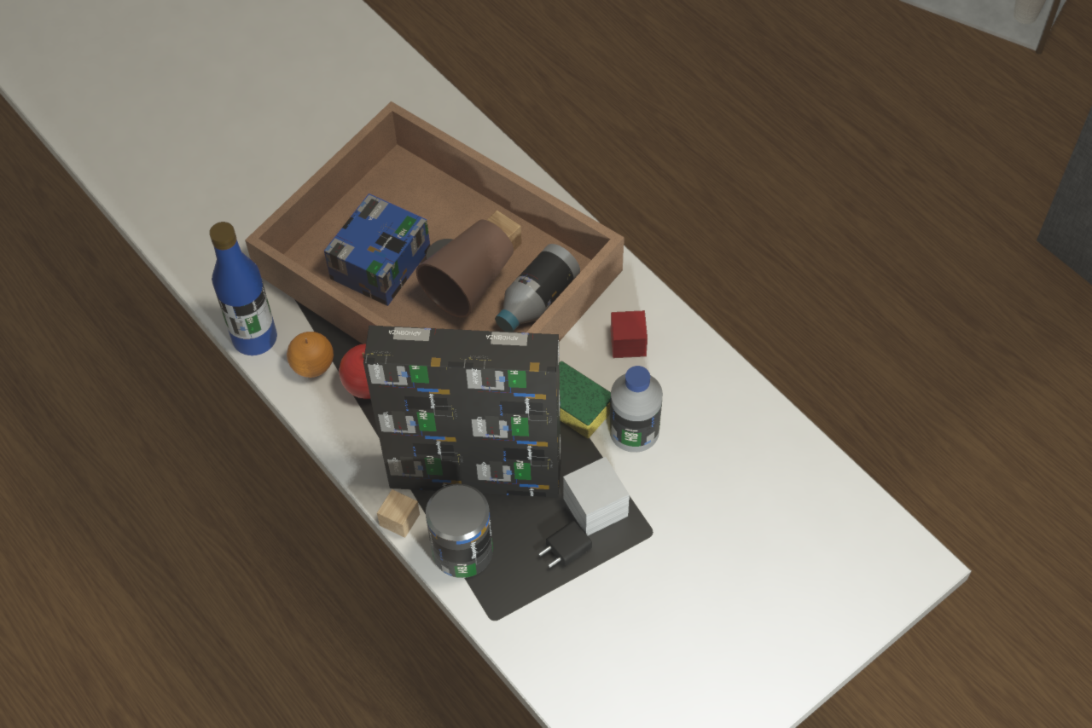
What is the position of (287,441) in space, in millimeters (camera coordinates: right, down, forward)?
(-483, 145, 2973)

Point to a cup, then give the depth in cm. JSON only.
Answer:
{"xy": [465, 268], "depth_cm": 202.0}

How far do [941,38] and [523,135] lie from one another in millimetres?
955

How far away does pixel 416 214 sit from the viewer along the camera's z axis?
2203mm

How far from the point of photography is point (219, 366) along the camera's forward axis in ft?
10.049

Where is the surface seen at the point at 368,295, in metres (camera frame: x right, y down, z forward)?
(-0.238, -0.092, 2.125)

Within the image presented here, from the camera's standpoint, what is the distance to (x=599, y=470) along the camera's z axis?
1.921 m

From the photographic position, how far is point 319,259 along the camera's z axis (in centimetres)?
216.4

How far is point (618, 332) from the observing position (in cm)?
204.5

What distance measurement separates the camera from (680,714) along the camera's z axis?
1.818 m

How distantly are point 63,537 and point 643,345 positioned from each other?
1336 mm

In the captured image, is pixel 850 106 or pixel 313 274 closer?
pixel 313 274

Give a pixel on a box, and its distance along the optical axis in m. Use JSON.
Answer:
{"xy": [377, 249], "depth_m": 2.089}

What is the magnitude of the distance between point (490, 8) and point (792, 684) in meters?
2.124

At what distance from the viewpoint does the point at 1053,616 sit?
9.062ft

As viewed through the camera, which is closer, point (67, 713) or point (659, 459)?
point (659, 459)

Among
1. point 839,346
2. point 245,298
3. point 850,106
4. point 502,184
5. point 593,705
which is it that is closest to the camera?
point 593,705

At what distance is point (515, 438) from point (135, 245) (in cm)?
68.0

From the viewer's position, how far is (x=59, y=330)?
3114mm
